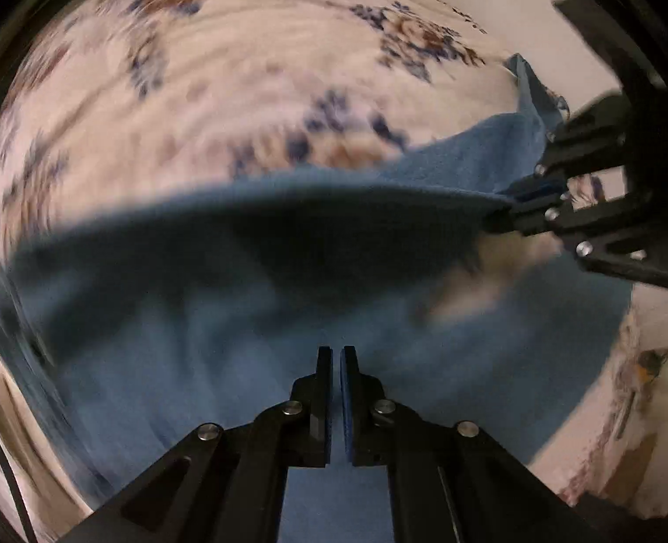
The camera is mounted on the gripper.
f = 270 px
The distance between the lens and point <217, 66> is 21.0 centimeters.
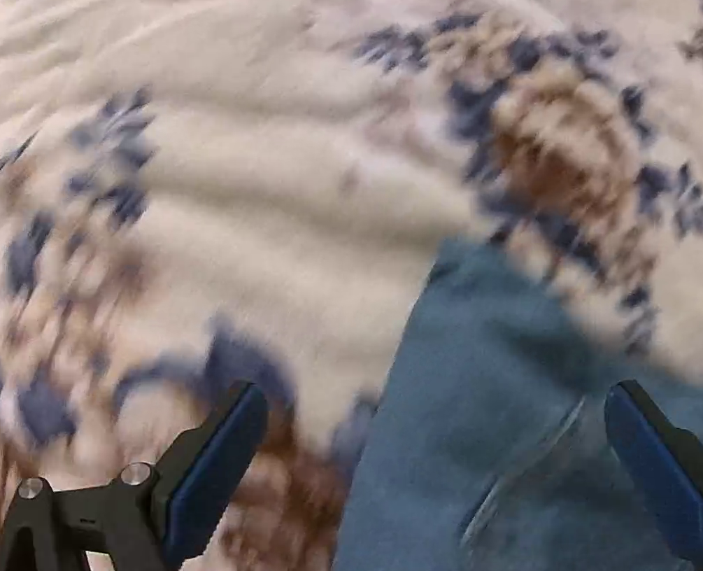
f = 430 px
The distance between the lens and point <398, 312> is 19.8 centimeters.
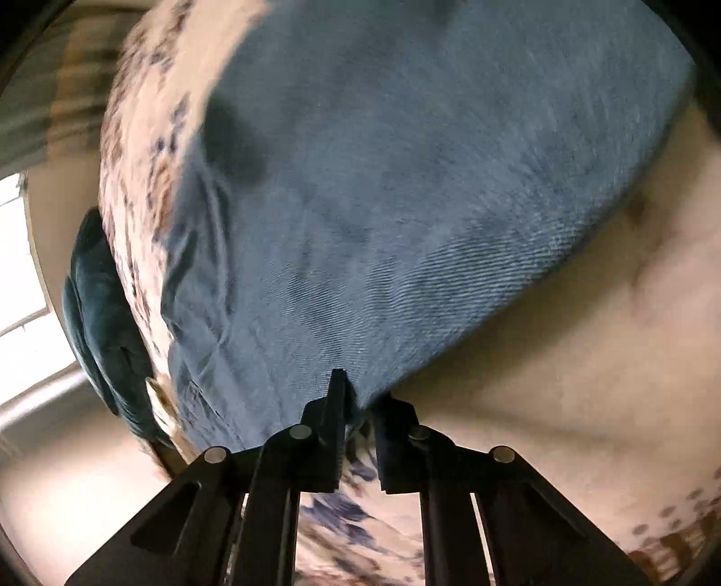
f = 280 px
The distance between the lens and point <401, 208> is 9.2 centimeters.
